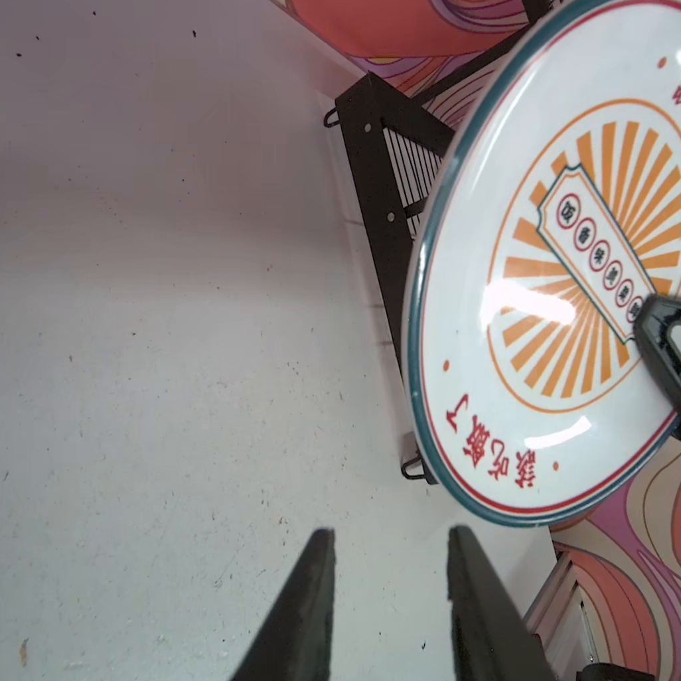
To point the jaws dead-on at the plate seen at (598, 199), how much should they move horizontally and vertically in the end effector's frame?
Right 6.9 cm; up 5.0 cm.
Would moving the gripper 10 cm in its pointing direction leave it still before the plate seen at (598, 199)? Write 1 for yes and 0 for no.
0
